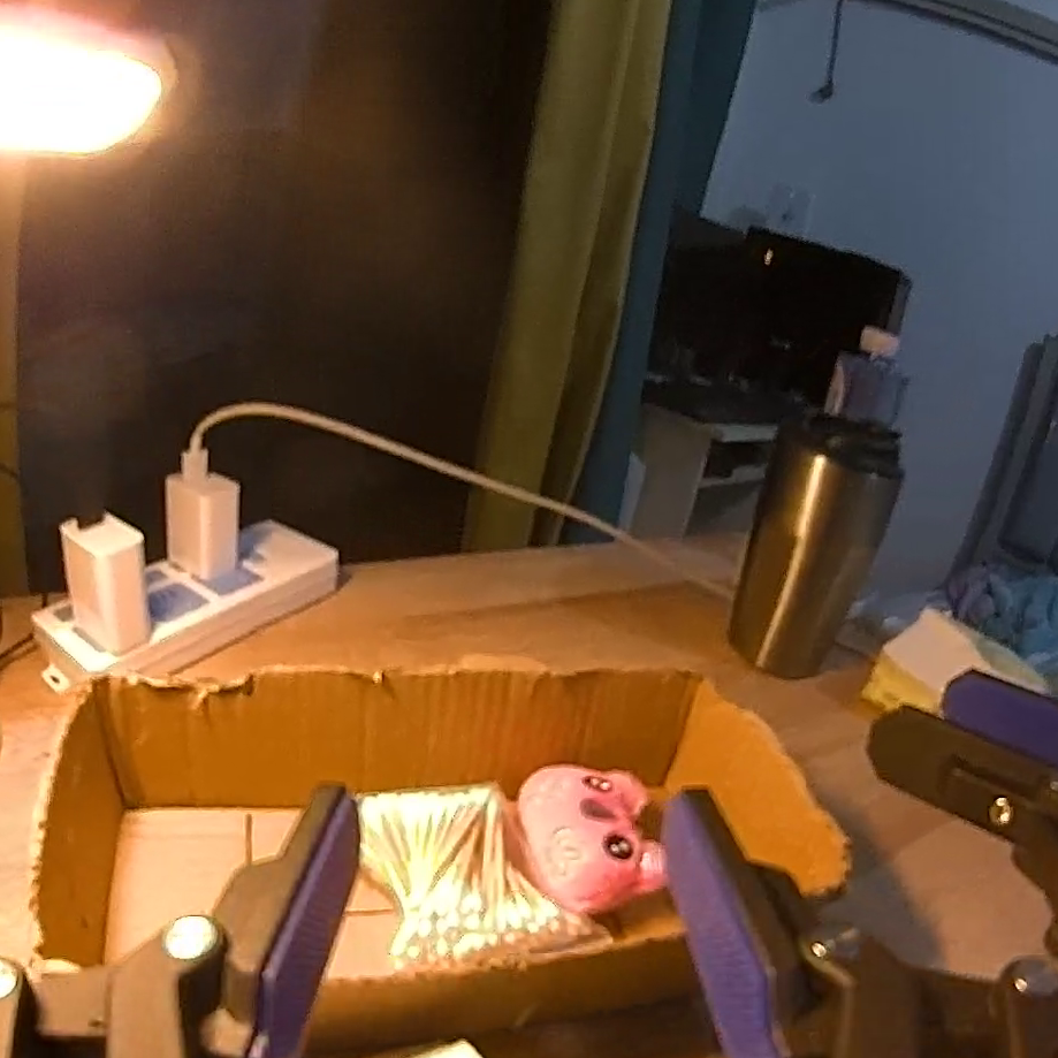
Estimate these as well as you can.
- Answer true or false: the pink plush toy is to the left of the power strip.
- False.
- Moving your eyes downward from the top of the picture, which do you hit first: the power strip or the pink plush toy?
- The power strip.
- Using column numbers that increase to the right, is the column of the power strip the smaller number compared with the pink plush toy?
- Yes.
